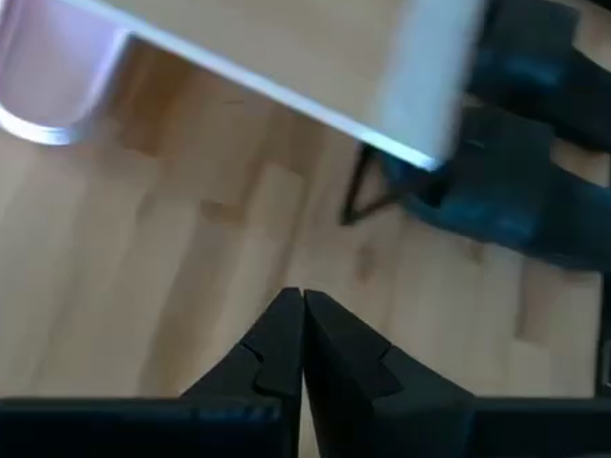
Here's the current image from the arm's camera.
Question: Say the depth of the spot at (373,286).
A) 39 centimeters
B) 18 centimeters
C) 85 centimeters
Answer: A)

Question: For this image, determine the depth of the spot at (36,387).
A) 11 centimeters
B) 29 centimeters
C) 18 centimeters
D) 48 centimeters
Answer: B)

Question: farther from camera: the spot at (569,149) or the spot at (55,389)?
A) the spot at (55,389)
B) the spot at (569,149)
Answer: B)

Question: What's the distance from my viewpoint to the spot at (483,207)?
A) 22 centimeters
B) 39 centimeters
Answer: B)

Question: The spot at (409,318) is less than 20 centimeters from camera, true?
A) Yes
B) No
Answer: B)

